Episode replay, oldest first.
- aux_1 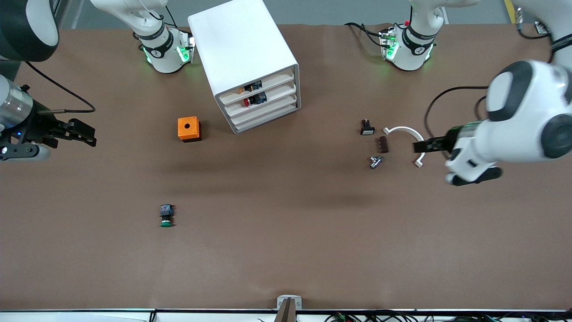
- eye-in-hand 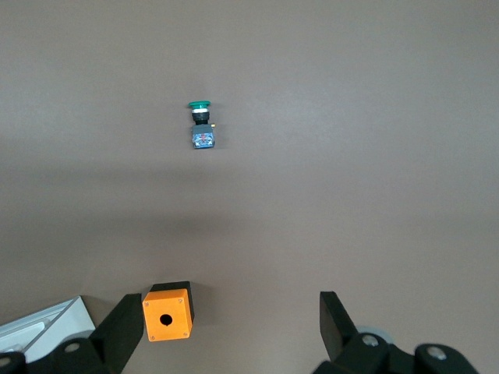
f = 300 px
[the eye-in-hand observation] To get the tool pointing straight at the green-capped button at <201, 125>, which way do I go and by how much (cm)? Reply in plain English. Move 6.9 cm to the left and 12.4 cm up to align with the green-capped button at <201, 125>.
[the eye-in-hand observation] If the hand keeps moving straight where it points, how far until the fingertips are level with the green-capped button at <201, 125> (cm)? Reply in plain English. 35.9 cm or so.
